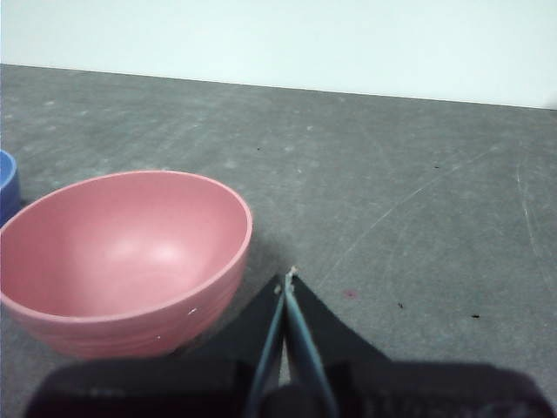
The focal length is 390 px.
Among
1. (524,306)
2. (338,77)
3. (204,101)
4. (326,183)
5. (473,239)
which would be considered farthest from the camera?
(338,77)

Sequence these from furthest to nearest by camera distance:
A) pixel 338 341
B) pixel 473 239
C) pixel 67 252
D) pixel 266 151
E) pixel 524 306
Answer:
pixel 266 151 > pixel 473 239 > pixel 524 306 > pixel 67 252 > pixel 338 341

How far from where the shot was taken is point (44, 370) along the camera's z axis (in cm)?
24.0

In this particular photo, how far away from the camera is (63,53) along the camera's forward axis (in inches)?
31.66

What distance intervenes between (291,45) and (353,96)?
14.8 centimetres

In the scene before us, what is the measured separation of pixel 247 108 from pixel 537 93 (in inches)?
20.13

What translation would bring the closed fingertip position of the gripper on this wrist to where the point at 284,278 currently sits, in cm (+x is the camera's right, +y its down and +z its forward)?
(-0.1, 2.7, 16.1)

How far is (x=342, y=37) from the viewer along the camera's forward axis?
2.306 feet

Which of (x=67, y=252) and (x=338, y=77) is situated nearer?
(x=67, y=252)

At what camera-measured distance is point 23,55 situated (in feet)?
2.690

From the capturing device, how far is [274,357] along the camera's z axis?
0.104 meters

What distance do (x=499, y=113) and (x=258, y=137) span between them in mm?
422

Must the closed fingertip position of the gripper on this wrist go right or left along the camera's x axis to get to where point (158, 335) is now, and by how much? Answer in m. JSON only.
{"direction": "left", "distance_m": 0.063}

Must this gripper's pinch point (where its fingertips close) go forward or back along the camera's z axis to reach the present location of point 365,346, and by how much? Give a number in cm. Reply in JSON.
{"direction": "back", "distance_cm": 4.8}

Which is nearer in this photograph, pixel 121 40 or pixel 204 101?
pixel 204 101

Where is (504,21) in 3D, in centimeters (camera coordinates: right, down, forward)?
(35.9, -30.6, 64.5)

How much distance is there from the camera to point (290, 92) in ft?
2.416

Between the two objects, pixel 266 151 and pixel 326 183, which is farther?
pixel 266 151

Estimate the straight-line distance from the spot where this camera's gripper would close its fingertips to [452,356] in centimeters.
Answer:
18.1

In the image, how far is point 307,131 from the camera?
0.577 meters

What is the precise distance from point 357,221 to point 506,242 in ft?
0.443

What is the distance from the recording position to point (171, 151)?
1.650 ft

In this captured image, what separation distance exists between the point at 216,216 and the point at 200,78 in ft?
1.868

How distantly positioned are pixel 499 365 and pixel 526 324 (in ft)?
0.159

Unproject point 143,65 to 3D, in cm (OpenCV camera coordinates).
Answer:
(-28.5, -28.5, 79.1)

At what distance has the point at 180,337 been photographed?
20.6cm

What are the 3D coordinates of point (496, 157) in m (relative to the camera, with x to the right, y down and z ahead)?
(0.277, -0.067, 0.519)
